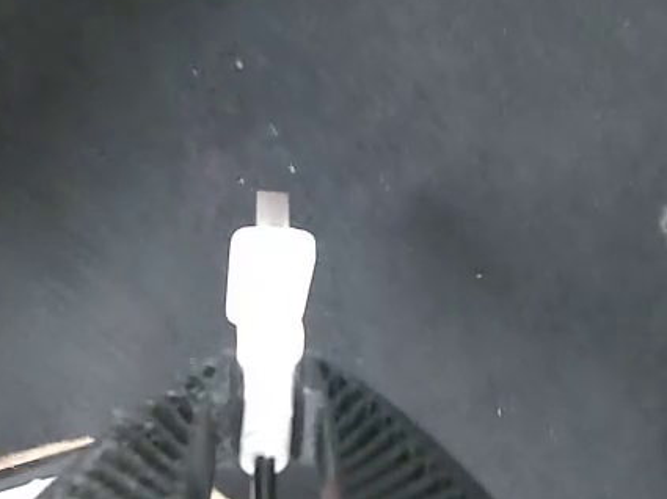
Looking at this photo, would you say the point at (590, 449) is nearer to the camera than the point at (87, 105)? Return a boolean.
False
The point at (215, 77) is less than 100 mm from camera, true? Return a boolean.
False
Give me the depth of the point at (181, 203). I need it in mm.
The depth is 190 mm.
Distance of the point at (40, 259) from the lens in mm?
The point at (40, 259) sits about 193 mm away.
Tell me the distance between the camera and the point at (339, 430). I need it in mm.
108 mm.
